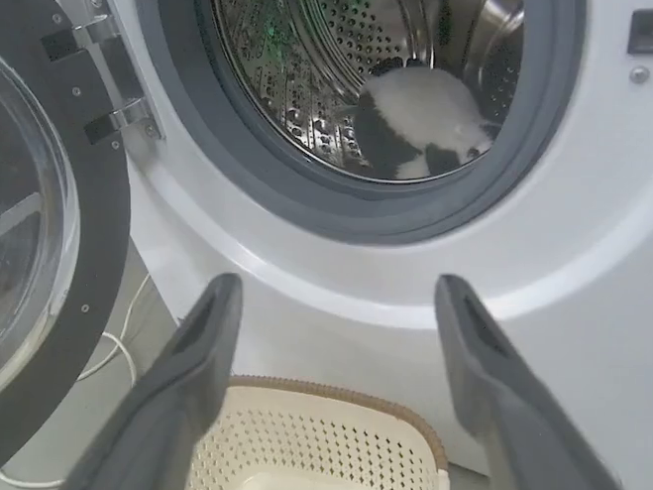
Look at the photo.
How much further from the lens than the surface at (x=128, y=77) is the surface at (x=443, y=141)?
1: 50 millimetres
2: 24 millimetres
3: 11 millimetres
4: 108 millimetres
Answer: 4
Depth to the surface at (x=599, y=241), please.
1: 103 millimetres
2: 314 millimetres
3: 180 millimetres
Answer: 2
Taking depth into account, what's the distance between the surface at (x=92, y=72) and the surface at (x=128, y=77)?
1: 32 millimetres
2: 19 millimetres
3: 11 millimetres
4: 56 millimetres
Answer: 1
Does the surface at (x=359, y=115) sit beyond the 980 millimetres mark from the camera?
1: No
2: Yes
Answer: 1
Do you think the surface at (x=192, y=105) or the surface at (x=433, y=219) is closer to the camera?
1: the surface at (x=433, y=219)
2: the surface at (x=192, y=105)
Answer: 1
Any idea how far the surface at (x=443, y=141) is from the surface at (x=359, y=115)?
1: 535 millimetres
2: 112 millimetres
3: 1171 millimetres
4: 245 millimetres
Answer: 2
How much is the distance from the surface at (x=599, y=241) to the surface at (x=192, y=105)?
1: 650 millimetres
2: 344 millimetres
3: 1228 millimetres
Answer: 2
